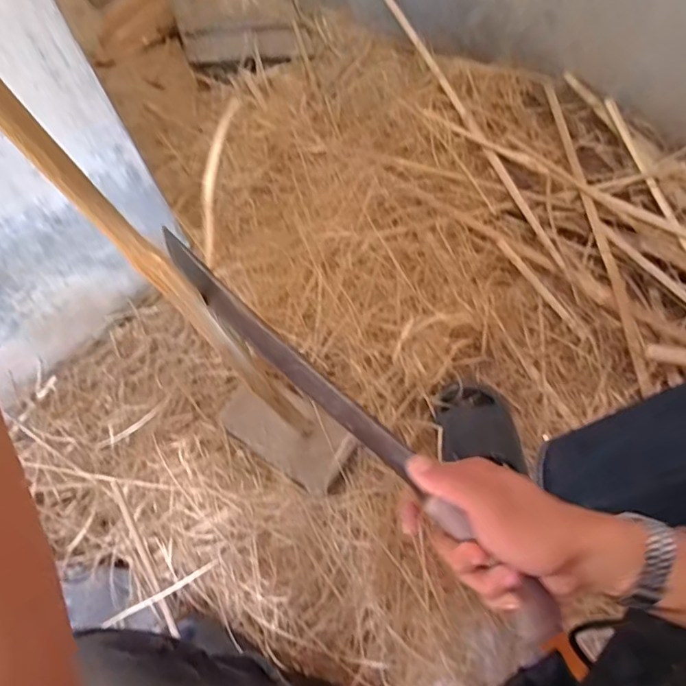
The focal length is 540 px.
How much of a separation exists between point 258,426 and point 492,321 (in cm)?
41.2

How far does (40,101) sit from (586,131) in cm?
91.7

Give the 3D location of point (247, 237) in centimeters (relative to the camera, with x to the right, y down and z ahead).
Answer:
(-18.3, -20.4, 103.7)

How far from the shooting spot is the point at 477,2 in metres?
1.05

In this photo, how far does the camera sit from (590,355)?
0.86 metres

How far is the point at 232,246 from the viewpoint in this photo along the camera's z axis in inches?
40.50

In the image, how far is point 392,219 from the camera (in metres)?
0.97

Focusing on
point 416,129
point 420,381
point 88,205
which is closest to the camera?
point 88,205

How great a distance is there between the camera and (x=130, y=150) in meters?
0.76

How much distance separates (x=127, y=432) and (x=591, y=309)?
776 millimetres

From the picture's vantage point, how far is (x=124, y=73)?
1276 mm

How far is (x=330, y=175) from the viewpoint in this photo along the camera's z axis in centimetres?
104.5

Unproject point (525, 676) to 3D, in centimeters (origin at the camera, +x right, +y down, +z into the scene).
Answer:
(18.8, 34.5, 55.6)

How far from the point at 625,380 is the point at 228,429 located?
2.117 feet

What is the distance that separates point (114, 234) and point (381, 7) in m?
1.12

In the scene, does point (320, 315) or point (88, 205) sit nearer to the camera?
point (88, 205)

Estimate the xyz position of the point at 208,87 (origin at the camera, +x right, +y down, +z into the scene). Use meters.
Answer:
(-0.302, -0.573, 1.206)

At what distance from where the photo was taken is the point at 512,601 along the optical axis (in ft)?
1.19

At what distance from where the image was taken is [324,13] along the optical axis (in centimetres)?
127.3

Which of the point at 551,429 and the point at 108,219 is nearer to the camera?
the point at 108,219

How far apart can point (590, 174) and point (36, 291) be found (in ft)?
3.12

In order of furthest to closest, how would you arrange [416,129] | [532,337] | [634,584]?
[416,129]
[532,337]
[634,584]

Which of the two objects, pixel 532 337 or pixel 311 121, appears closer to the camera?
pixel 532 337
